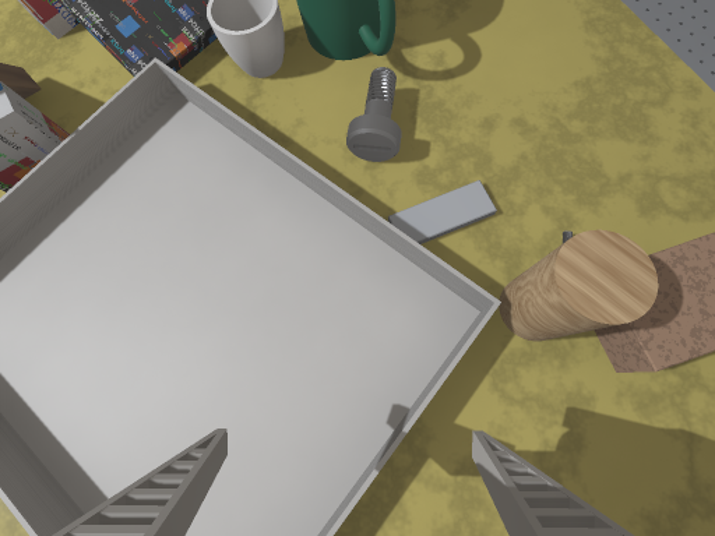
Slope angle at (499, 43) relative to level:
0°
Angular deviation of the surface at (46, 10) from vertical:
0°
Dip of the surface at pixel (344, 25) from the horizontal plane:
87°
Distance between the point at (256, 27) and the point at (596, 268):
10 inches
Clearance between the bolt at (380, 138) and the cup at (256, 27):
3 inches
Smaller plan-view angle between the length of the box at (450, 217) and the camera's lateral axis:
22°
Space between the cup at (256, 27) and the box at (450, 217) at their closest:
6 inches
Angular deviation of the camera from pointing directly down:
17°
